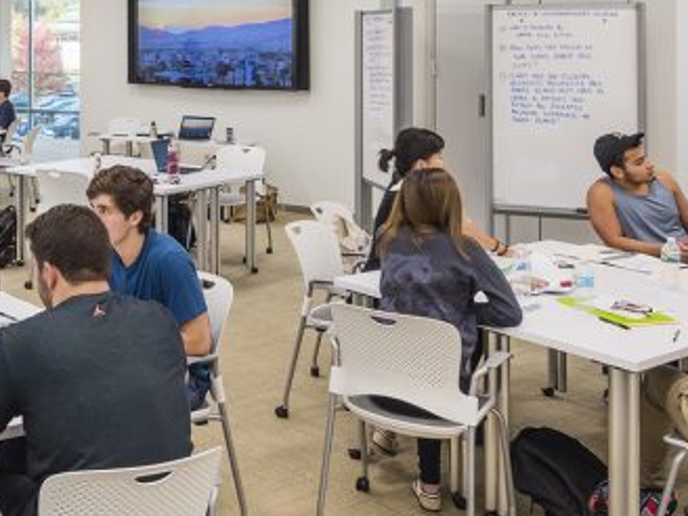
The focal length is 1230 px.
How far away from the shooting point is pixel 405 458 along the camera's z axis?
16.7 feet

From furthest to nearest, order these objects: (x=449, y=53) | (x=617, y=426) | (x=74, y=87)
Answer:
(x=74, y=87)
(x=449, y=53)
(x=617, y=426)

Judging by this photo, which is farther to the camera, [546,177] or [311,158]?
[311,158]

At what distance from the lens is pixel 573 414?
5822mm

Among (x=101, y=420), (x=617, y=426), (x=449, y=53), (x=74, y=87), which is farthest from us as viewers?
(x=74, y=87)

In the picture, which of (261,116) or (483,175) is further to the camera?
(261,116)

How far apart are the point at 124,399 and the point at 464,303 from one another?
1.82 meters

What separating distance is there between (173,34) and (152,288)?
9524mm

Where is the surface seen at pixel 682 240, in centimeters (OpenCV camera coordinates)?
(141, -8, 573)

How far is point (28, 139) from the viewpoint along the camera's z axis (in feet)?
38.0

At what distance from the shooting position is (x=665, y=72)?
8.10m

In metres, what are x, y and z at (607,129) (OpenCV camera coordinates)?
(1.56, -0.79, 8.03)

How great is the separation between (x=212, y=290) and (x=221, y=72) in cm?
859

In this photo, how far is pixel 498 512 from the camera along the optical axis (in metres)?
4.46

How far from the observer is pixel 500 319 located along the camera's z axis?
425cm

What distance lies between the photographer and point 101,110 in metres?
13.8

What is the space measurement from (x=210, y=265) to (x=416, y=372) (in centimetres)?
501

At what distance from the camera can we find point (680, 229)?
606 centimetres

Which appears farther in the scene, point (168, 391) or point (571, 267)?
point (571, 267)

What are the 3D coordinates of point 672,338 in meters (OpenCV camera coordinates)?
(1.00, 0.25, 4.19)

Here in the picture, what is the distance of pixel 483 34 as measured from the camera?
29.3ft

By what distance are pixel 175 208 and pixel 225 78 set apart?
4239 mm

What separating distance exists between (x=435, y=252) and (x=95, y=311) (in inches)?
69.7
